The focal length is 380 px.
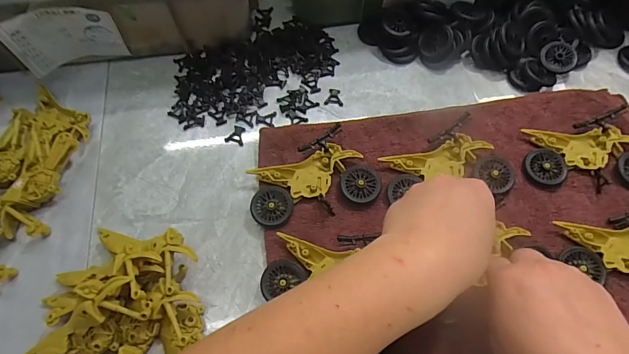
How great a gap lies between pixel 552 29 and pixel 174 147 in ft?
1.41

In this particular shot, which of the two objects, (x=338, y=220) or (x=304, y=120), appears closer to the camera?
(x=338, y=220)

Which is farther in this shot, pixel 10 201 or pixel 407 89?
pixel 407 89

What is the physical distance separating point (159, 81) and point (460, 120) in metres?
0.32

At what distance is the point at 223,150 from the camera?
1.251ft

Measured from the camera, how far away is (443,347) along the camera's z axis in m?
0.29

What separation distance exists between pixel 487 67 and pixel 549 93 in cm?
6.8

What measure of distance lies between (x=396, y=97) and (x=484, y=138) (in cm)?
10.1

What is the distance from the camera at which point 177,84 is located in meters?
0.42

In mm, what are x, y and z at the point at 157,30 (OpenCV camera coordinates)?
(-169, -157, 405)

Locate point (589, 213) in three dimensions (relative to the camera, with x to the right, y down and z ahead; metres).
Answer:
(0.250, 0.033, 0.341)

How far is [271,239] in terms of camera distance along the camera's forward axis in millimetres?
334

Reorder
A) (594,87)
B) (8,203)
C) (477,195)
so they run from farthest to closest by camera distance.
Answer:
(594,87), (8,203), (477,195)

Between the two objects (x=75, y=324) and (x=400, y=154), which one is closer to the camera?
(x=75, y=324)

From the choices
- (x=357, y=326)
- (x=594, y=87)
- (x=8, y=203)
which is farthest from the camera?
(x=594, y=87)

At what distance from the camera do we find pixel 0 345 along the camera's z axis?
0.980 feet

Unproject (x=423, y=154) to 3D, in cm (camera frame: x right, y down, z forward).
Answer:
(10.6, -2.1, 36.4)

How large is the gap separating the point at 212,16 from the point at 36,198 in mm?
242

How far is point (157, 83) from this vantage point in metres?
0.42

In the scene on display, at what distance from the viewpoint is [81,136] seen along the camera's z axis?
0.38 m

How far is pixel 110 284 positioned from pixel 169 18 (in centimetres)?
27.0

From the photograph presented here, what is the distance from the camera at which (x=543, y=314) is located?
8.79 inches

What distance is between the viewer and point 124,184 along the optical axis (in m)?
0.37
